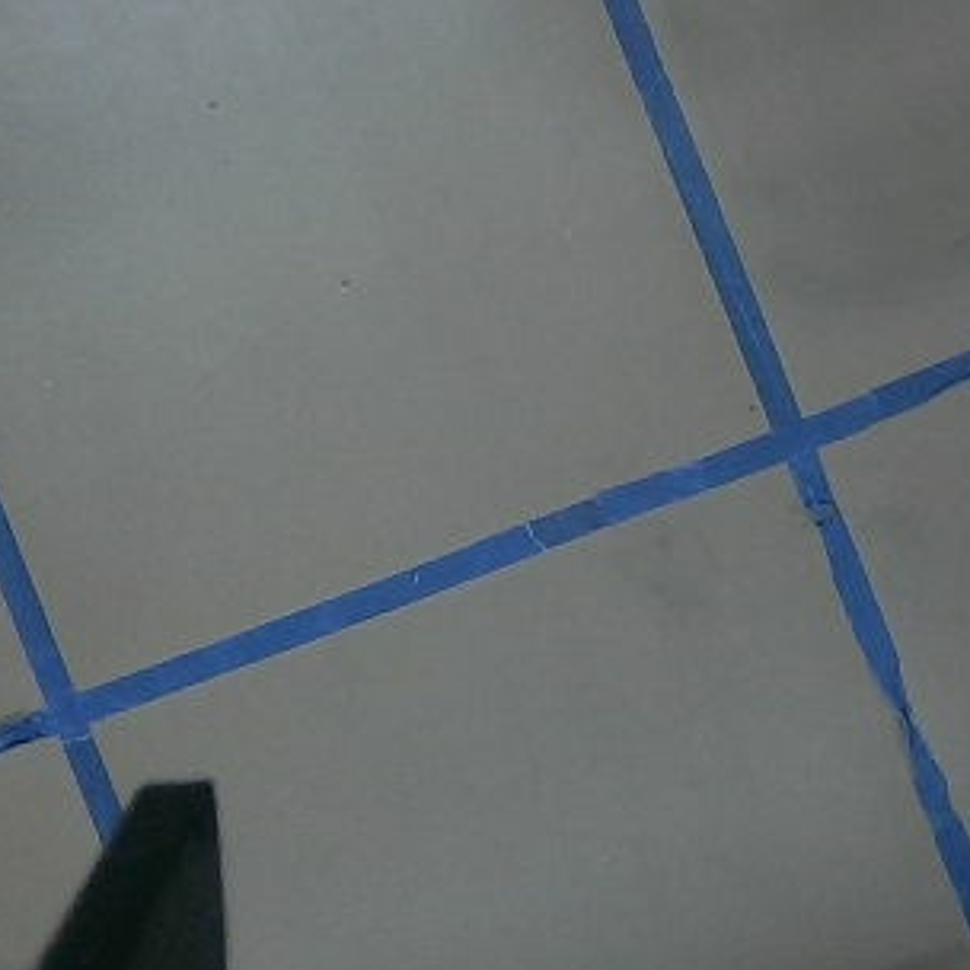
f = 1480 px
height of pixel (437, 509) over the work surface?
0.0 cm
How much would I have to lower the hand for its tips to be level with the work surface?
29.2 cm
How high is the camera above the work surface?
45.1 cm
